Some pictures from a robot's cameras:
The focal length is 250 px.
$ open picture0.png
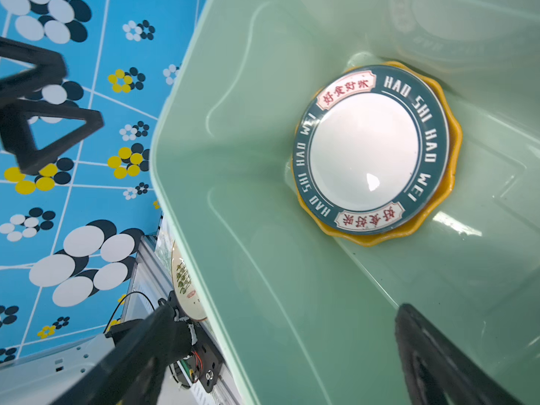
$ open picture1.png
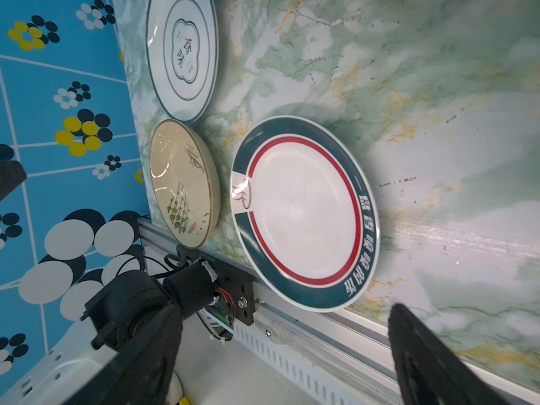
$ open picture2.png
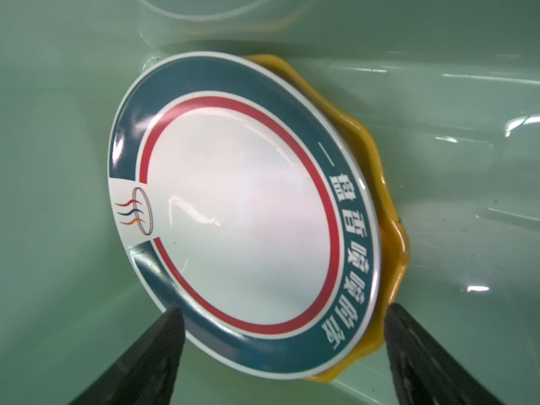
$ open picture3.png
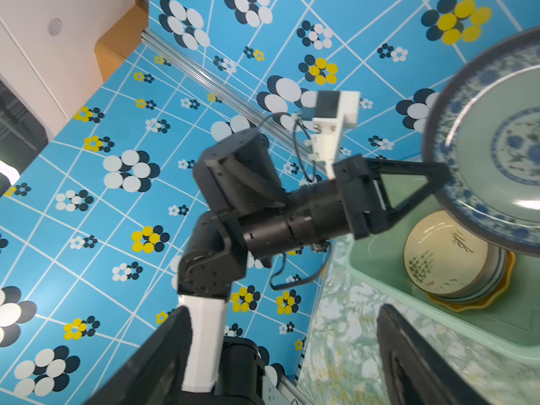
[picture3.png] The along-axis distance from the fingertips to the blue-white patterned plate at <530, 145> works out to 17 cm.
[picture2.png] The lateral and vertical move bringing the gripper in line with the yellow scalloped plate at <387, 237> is 5 cm to the right and 2 cm up.
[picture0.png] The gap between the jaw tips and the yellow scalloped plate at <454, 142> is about 22 cm.
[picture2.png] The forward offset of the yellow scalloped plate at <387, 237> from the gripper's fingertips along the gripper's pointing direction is 2 cm.
